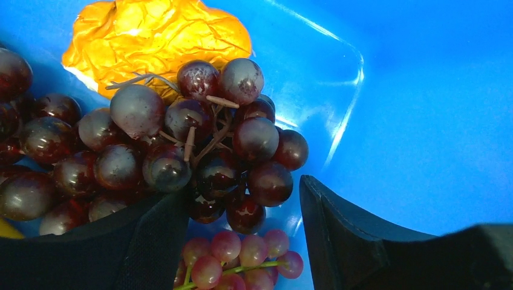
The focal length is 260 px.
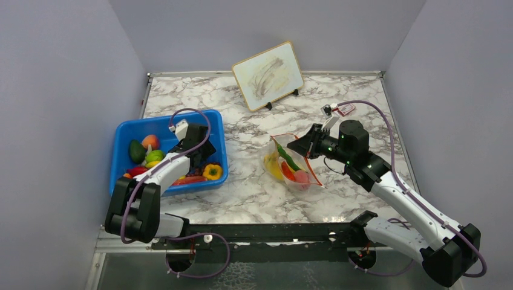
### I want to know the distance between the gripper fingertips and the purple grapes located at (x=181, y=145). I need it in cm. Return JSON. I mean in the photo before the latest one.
{"answer_cm": 5.1}

